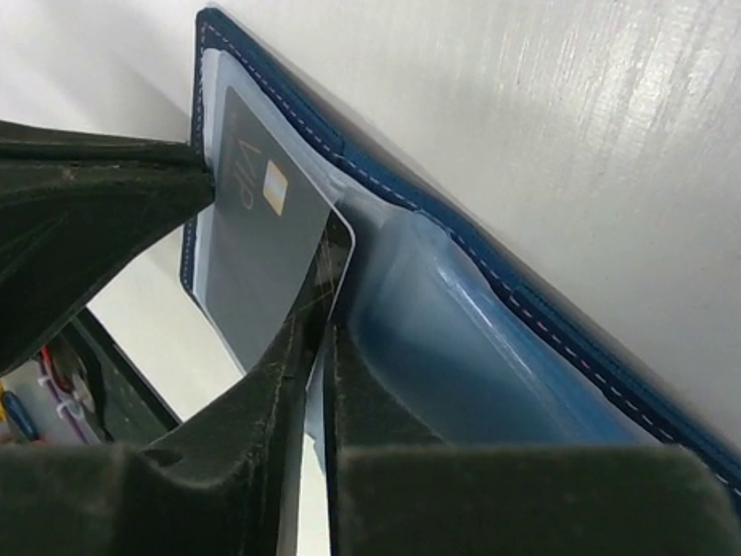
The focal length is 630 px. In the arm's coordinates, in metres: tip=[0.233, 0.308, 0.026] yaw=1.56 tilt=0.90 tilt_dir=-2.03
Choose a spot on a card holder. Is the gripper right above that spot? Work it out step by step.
Card holder: at (560, 388)
Going straight down, the gripper lands at: (350, 319)
Offset right in the picture ≈ 0.061 m
Offset up in the picture ≈ 0.025 m (as if seen from straight overhead; perspective puts the point's pixel below the landing spot)
Picture right, in the arm's axes = (cos(yaw), sin(yaw)) = (cos(1.56), sin(1.56)) = (0.011, 1.000)
Picture up, in the arm's axes = (-sin(yaw), cos(yaw)) = (-1.000, 0.011)
Move = offset right * picture right + offset up * picture up = 0.061 * (0.011, 1.000) + 0.025 * (-1.000, 0.011) = (-0.024, 0.061) m
New position = tip + move = (0.233, 0.308) + (-0.024, 0.061) = (0.209, 0.369) m
Distance to move = sqrt((-0.024)^2 + 0.061^2) = 0.066 m
Lined up (within 0.02 m)? 0.066 >= 0.02, so no
